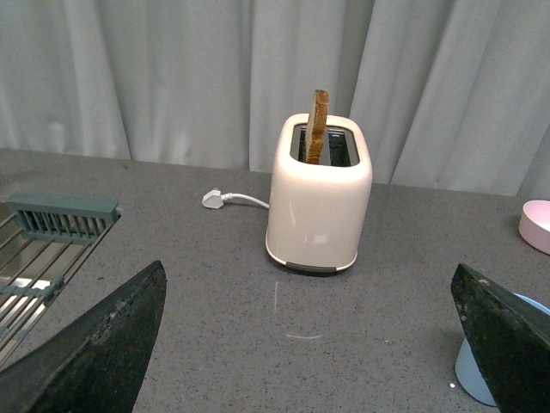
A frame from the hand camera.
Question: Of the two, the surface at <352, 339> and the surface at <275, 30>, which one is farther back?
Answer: The surface at <275, 30>

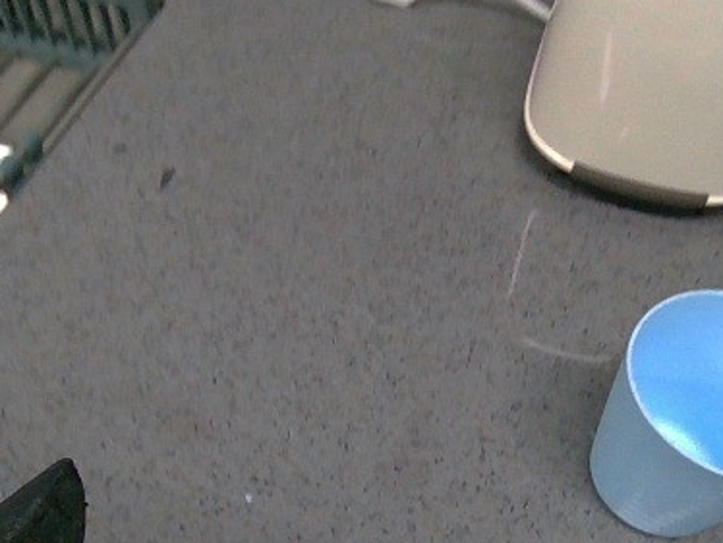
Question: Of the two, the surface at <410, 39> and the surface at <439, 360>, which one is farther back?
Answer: The surface at <410, 39>

